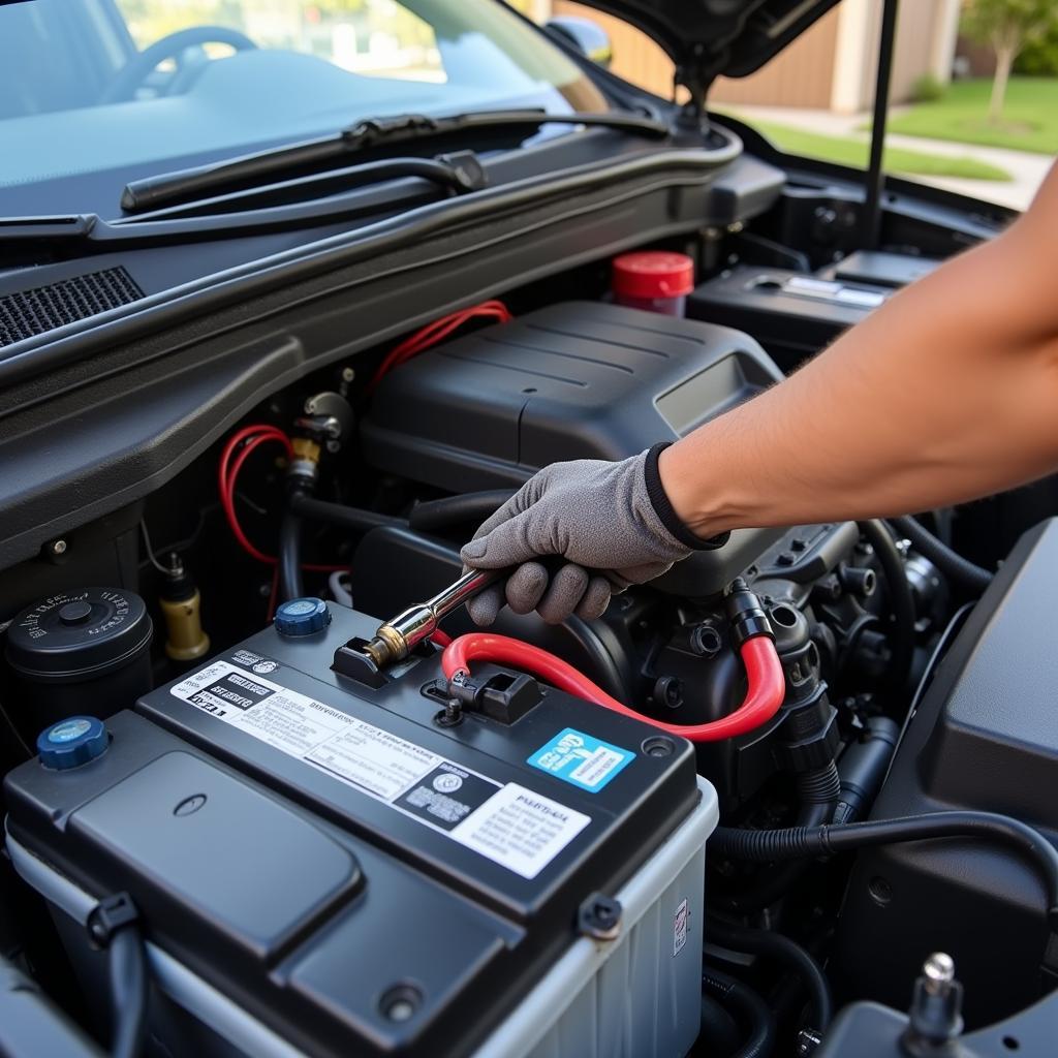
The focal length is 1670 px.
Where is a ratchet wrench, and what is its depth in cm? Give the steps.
Position in the image: (426, 618)
Endpoints: (369, 657), (505, 569)
Apparent size = √((505 − 369)² + (657 − 569)²) = 162 px
Actual size ≈ 10.2 cm
Depth = focal length × actual size ÷ apparent size = 1670 × 10.2 ÷ 162 = 105.1 cm
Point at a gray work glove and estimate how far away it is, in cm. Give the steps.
Position in the image: (581, 533)
Endpoints: (467, 608), (667, 501)
Apparent size = √((667 − 467)² + (608 − 501)²) = 227 px
Actual size ≈ 14.7 cm
Depth = focal length × actual size ÷ apparent size = 1670 × 14.7 ÷ 227 = 108.1 cm
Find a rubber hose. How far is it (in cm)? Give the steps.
Position in the image: (894, 601)
Endpoints: (875, 519), (907, 684)
Apparent size = √((907 − 875)² + (684 − 519)²) = 168 px
Actual size ≈ 13.1 cm
Depth = focal length × actual size ÷ apparent size = 1670 × 13.1 ÷ 168 = 130.2 cm
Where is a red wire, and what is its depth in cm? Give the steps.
Position in the image: (584, 689)
Endpoints: (441, 657), (781, 702)
Apparent size = √((781 − 441)² + (702 − 657)²) = 343 px
Actual size ≈ 21.7 cm
Depth = focal length × actual size ÷ apparent size = 1670 × 21.7 ÷ 343 = 105.7 cm
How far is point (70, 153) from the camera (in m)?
1.22
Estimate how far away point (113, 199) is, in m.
1.21
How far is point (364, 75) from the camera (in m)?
1.47
